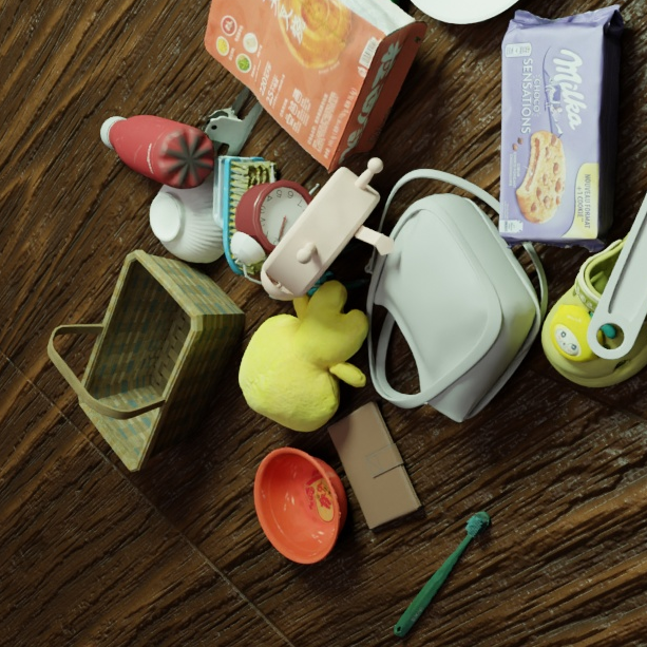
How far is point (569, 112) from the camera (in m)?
0.801
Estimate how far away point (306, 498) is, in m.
1.067
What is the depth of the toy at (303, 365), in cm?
104.2
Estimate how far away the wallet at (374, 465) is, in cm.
104.0
